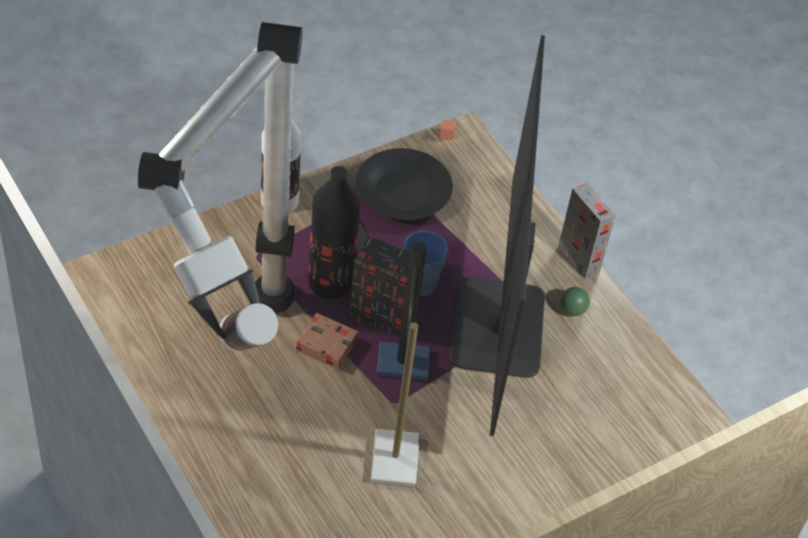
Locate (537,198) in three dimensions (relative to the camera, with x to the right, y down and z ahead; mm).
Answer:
(273, -144, 3232)

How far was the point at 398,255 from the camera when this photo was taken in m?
2.877

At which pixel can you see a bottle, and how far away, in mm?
(249, 327), 2419 mm

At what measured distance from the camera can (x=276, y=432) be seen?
2.819 m

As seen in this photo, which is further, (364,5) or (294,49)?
(364,5)

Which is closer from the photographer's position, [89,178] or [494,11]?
[89,178]

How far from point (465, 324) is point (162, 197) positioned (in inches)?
29.74

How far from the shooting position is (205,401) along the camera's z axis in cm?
284.9

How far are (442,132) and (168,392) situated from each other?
2.788 ft

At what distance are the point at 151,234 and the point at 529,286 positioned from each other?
2.446ft

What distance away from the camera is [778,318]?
3.970 metres

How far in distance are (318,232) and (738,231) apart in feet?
5.348

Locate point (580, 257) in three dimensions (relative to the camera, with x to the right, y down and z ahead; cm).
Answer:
(34.5, -2.2, 308.9)

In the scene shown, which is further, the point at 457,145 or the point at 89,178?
the point at 89,178

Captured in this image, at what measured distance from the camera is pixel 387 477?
2761mm

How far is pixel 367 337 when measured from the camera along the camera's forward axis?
297.0 centimetres

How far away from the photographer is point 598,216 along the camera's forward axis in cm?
297.8

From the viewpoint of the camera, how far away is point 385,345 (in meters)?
2.942
